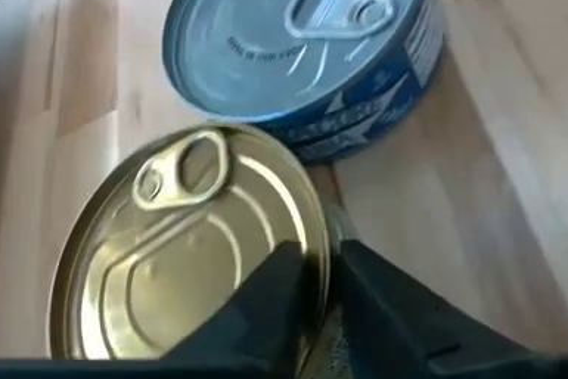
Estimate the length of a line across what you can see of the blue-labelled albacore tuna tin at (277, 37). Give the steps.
Physical size ≈ 7.9 cm
Edge pixels: (164, 37), (443, 37)
Apparent size = 443 − 164 = 279 px
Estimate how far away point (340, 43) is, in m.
0.114
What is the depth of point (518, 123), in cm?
12.0
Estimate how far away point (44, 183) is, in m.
0.193
